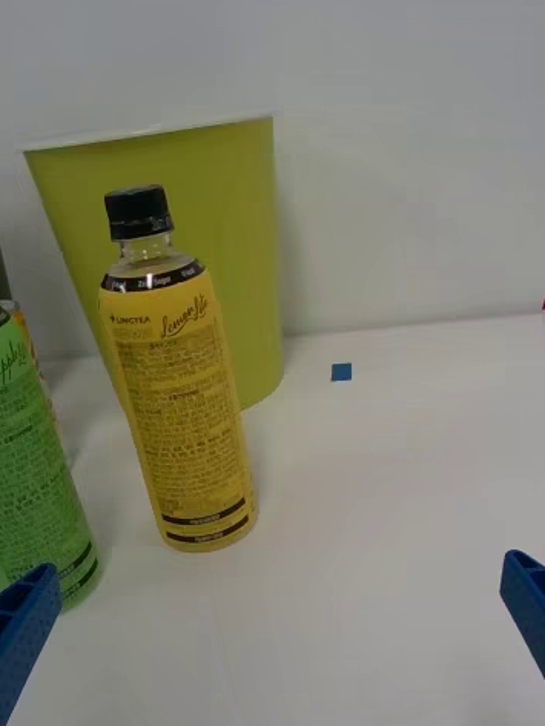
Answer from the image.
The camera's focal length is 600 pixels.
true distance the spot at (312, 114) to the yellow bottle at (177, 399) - 37.4 centimeters
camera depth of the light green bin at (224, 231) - 45.5 centimeters
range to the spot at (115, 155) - 40.6 centimeters
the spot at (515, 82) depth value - 55.5 centimeters
